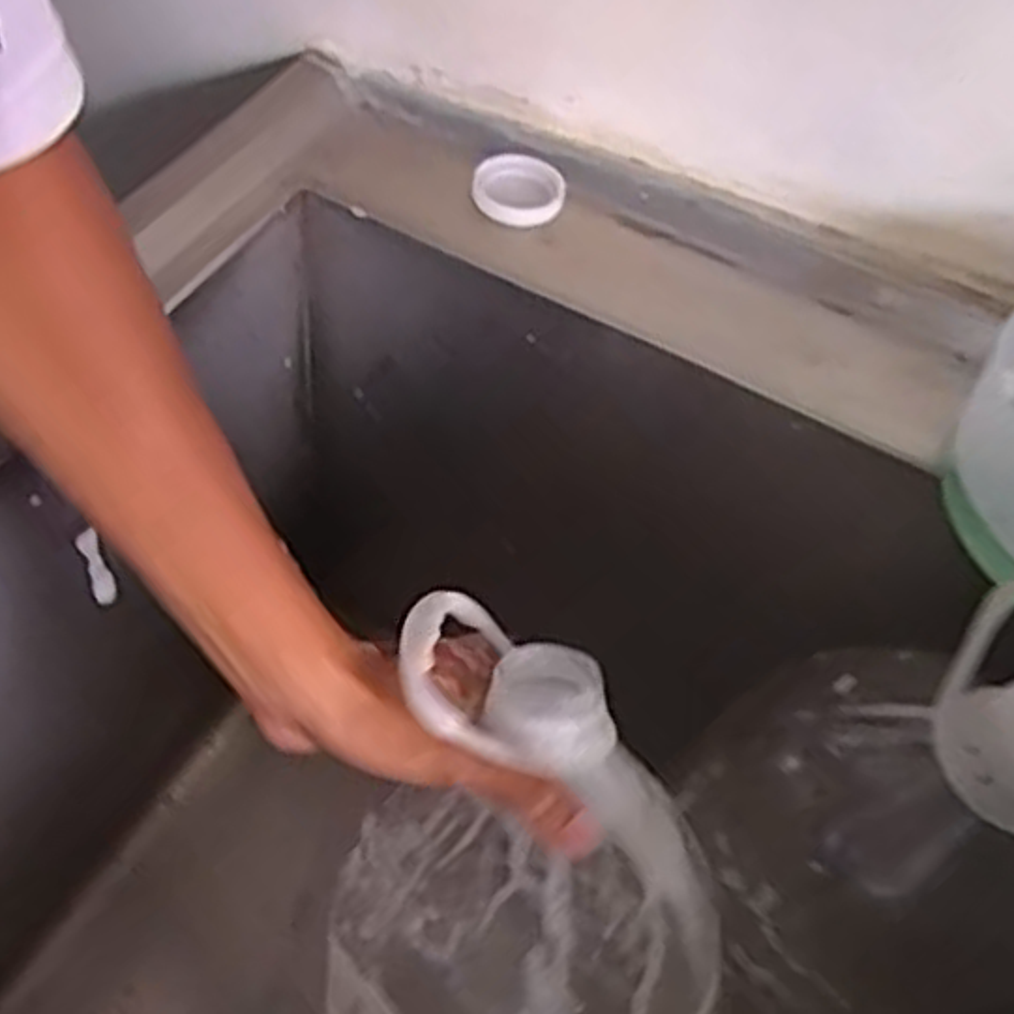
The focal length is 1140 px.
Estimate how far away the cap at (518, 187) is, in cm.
57.1
